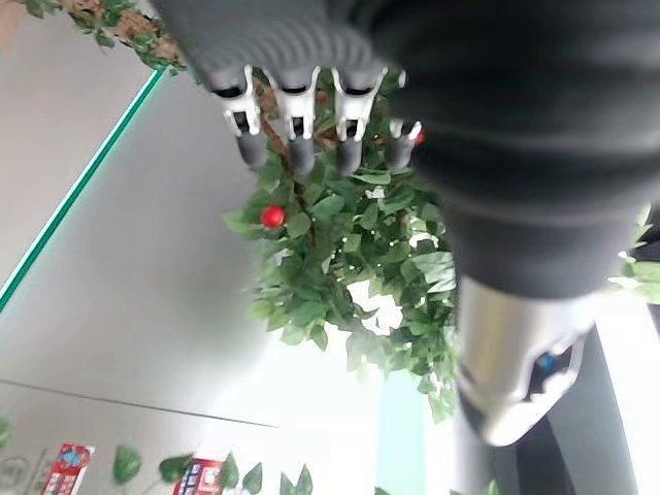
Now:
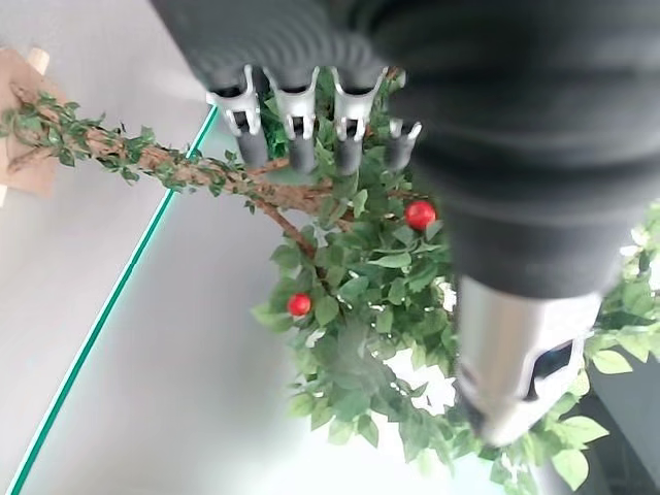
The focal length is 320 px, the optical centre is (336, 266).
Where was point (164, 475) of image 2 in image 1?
[115, 363]
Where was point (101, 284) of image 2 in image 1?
[58, 167]
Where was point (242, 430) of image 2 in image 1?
[197, 335]
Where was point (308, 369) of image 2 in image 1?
[272, 280]
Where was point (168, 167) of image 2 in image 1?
[148, 38]
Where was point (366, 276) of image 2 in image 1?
[343, 197]
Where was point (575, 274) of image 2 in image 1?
on the gripper
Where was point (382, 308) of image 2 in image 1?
[351, 236]
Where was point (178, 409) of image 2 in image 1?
[134, 307]
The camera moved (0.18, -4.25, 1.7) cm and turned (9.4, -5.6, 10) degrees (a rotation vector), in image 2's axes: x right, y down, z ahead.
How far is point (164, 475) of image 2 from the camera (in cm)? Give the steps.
In image 1: (115, 363)
Lens distortion: small
Without the rotation = (115, 363) rotated by (-9.4, 5.6, -10) degrees = (169, 452)
Shift in y = 452 − 475 = -23 px
Pixels from centre = 452 − 266 = 186 px
Depth = (focal length × move down − pixels from centre × move ahead) / shift = (320 × (-4.25) − 186 × 1.7) / (-23) = (-1360 − 316.2) / (-23) = -1676.2 / (-23) = 72.9 cm
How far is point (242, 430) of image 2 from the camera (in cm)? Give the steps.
In image 1: (197, 335)
Lens distortion: small
Without the rotation = (197, 335) rotated by (-9.4, 5.6, -10) degrees = (245, 410)
Shift in y = 410 − 430 = -20 px
Pixels from centre = 410 − 266 = 144 px
Depth = (focal length × move down − pixels from centre × move ahead) / shift = (320 × (-4.25) − 144 × 1.7) / (-20) = (-1360 − 244.8) / (-20) = -1604.8 / (-20) = 80.2 cm
